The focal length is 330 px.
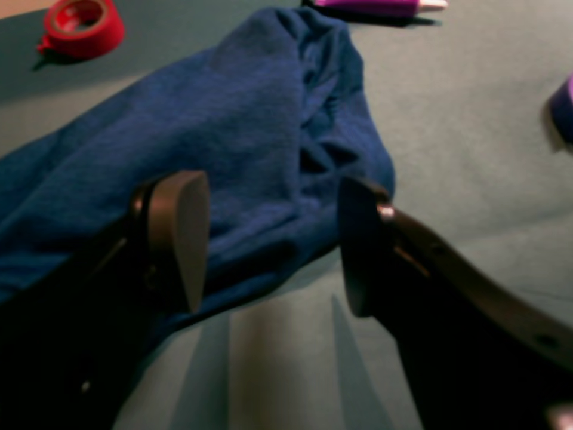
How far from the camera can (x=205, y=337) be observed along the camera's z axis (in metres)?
0.15

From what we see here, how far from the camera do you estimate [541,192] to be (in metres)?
0.18

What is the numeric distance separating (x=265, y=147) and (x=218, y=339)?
0.09 metres

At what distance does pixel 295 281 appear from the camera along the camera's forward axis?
0.527ft

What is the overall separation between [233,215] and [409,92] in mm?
144

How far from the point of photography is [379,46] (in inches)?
9.23

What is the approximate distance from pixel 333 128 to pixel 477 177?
8.4cm

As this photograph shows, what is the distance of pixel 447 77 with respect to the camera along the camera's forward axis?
221mm

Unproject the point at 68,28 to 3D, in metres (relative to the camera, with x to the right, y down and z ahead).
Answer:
(-0.164, -0.140, 0.236)

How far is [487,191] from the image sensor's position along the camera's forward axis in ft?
0.60

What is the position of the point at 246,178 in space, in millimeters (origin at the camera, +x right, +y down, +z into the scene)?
(-20, -18, 159)

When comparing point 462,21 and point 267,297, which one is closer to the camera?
point 267,297

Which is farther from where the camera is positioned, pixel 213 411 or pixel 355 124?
pixel 355 124

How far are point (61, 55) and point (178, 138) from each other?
16.7 centimetres

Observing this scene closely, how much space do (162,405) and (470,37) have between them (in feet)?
0.97

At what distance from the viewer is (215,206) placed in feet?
0.51

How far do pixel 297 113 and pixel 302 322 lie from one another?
10.1 centimetres

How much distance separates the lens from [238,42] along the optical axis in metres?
0.18

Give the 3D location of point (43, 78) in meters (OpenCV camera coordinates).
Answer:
(-0.172, -0.097, 0.222)

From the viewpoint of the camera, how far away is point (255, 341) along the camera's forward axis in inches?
5.86
